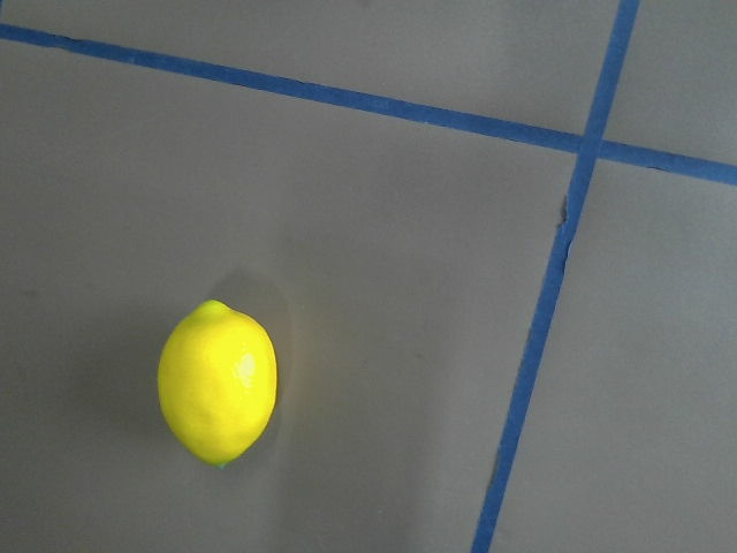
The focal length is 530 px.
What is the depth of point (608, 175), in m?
0.292
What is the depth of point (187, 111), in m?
0.337
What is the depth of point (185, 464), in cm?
34.9
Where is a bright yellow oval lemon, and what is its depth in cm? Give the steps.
Pixel: (219, 360)
Endpoints: (171, 428), (266, 333)
Span in the image = √((266 − 171)² + (428 − 333)²) = 134 px
True span ≈ 7.2 cm
Depth = focal length × true span / span in the image = 530 × 7.2 / 134 = 28.5 cm
